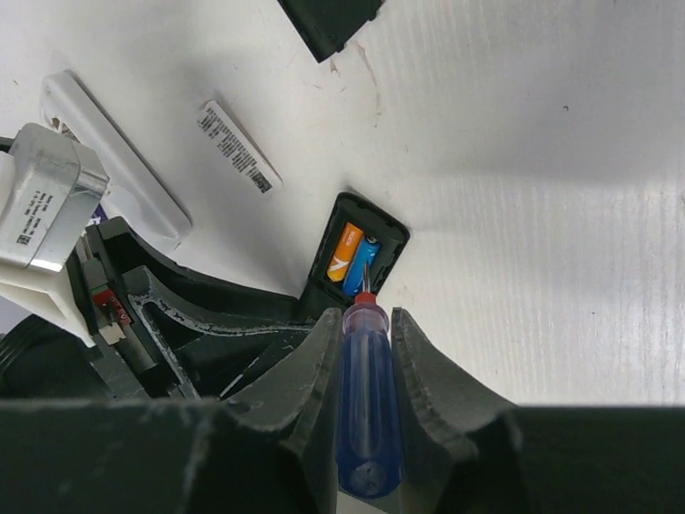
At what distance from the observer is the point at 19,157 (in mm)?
159

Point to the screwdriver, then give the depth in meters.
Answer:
(368, 411), 0.106 meters

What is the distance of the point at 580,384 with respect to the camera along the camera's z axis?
0.208 meters

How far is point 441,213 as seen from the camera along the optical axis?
203mm

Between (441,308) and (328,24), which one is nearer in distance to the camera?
(328,24)

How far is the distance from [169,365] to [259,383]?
13.6cm

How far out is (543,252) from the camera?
18.3 centimetres

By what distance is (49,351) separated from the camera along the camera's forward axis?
0.657 feet

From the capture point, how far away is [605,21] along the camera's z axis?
13.2 centimetres

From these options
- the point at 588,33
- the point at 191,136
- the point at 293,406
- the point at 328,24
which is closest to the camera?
the point at 293,406

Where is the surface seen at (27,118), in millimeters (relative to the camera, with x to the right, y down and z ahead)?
(-254, -112, 389)

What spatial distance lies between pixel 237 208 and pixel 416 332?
0.197m

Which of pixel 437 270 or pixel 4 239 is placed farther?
pixel 437 270

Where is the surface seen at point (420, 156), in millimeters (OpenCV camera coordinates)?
(33, -42, 194)

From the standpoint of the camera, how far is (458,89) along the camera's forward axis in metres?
0.169

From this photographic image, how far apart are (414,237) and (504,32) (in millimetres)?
97

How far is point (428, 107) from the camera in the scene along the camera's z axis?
0.180m
